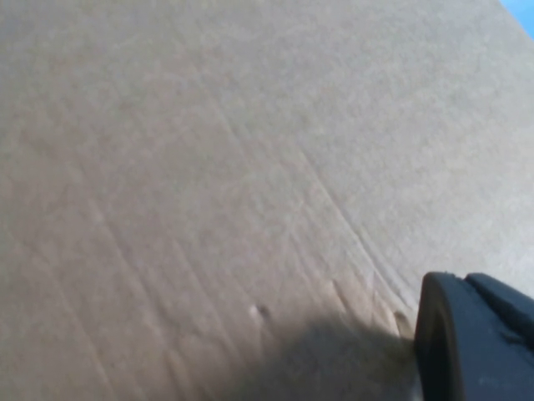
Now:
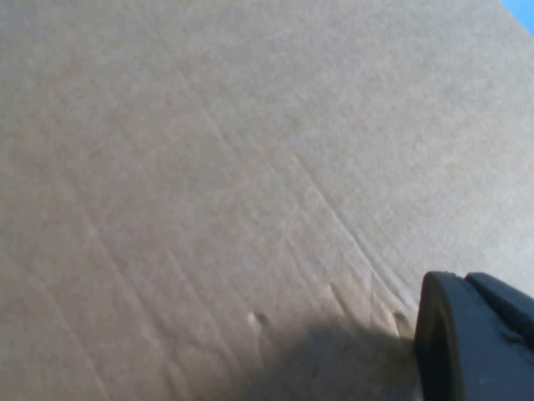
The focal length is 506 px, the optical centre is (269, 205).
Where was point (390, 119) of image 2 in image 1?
[397, 122]
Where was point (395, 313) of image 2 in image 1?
[396, 313]
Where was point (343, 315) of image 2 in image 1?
[344, 312]
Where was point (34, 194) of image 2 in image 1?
[42, 175]
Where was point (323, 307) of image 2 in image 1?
[325, 302]
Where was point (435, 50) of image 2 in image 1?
[444, 56]
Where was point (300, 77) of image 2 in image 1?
[310, 75]
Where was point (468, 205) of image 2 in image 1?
[471, 211]
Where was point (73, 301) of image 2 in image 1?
[77, 283]
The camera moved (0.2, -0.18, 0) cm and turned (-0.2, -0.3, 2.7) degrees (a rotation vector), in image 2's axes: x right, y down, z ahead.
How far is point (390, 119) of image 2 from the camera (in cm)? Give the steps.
Same point in image 1: (397, 122)
Lens distortion: small
Without the rotation = (397, 122) rotated by (0.2, 0.3, -2.7) degrees = (396, 114)
Shift in x = 396 − 390 = 6 px, too small to triangulate
Estimated depth ≈ 16.1 cm
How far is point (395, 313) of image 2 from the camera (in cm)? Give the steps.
Same point in image 1: (396, 313)
Lens distortion: small
Without the rotation = (396, 313) rotated by (0.2, 0.3, -2.7) degrees = (404, 305)
Shift in x = 404 − 395 = 9 px, too small to triangulate
Estimated depth ≈ 11.8 cm
